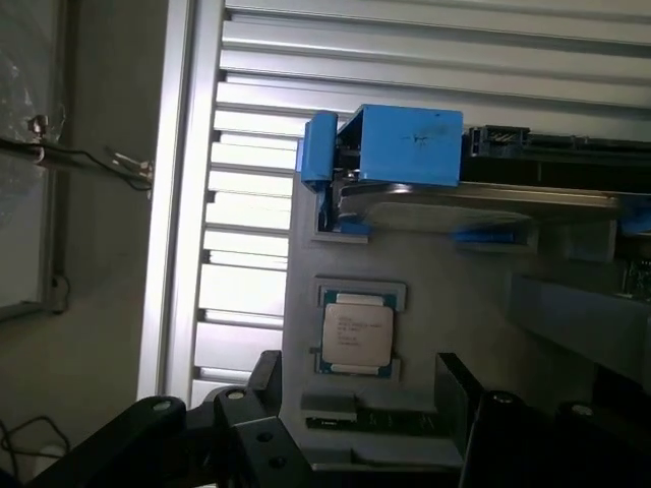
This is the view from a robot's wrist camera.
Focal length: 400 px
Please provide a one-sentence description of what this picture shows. The picture shows black gripper fingers above a grey tray holding computer components, including a processor and a bright blue part, on a slatted metallic surface.
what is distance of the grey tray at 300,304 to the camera 0.259 m
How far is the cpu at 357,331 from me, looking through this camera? 0.246 m
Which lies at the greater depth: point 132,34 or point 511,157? point 132,34
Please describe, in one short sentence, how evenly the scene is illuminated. The lighting is uneven, with bright glare on the slatted metal surface at the left and darker areas elsewhere.
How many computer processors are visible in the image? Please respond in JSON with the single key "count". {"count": 1}
